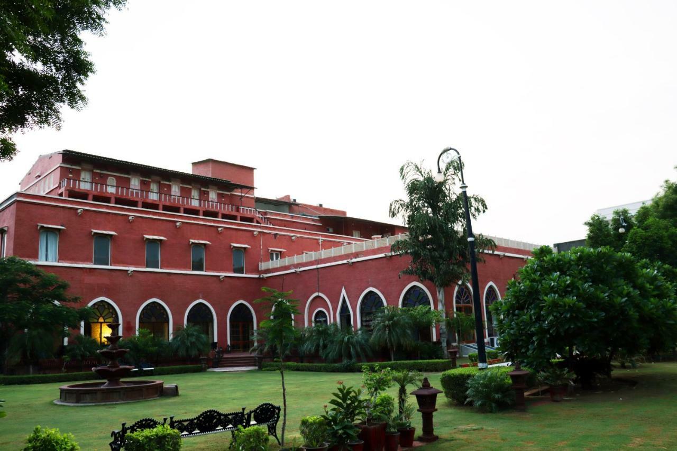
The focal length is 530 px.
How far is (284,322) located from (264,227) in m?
25.2

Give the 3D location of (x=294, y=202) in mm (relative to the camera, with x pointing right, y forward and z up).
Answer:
(-3536, 42500, 1863)

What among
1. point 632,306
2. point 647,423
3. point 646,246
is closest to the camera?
point 647,423

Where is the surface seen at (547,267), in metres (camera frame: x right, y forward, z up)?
(4.67, 11.86, -0.93)

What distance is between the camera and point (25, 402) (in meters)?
13.5

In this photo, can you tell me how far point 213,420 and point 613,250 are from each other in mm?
9320

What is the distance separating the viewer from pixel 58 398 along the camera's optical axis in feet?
46.6

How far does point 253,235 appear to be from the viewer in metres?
31.2

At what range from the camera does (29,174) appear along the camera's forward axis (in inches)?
1282

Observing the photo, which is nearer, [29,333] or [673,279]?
[673,279]

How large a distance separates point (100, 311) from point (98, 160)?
8.22 metres

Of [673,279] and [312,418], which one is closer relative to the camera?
[312,418]

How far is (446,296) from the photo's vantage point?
72.4 feet

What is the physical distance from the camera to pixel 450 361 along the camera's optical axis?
58.1 ft

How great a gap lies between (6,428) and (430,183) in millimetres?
15201

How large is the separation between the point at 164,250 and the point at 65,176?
6.24 metres

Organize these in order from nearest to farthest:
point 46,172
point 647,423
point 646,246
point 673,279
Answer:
1. point 647,423
2. point 673,279
3. point 646,246
4. point 46,172

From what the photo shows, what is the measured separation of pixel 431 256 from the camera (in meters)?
20.2

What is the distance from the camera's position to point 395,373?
8195mm

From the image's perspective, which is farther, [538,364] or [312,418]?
[538,364]

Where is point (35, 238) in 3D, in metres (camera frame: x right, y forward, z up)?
(-13.13, 22.98, -0.55)

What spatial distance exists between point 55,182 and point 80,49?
22846 mm

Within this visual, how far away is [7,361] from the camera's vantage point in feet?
64.5
